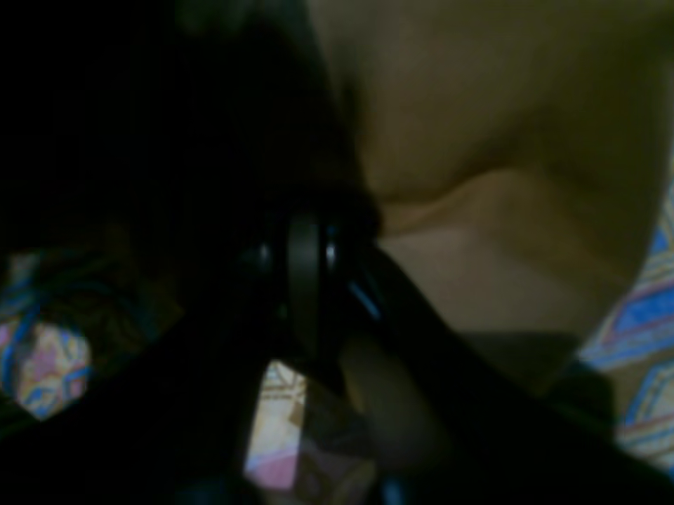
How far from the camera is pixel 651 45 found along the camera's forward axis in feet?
0.33

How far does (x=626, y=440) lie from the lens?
0.360ft

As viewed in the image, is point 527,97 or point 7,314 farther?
point 7,314

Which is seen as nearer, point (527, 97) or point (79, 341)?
point (527, 97)

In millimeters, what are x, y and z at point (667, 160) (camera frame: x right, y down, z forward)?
(86, -24, 106)

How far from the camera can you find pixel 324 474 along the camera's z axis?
0.13m

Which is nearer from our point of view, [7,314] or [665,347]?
[665,347]

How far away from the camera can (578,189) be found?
0.10 metres

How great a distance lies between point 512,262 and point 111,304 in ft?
0.49

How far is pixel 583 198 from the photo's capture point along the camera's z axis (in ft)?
0.34

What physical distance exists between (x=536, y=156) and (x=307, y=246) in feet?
0.21

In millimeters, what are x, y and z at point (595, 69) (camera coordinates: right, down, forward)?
(66, -47, 104)

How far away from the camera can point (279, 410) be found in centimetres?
13.3

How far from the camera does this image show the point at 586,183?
103 mm

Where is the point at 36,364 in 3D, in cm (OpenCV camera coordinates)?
(-13.3, 5.0, 16.1)

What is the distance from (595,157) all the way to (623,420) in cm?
7.2

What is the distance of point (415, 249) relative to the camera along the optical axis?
11.2cm

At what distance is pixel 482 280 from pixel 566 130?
45mm

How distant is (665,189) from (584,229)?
0.091ft

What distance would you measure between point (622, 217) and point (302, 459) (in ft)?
0.39

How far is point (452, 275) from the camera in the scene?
109mm
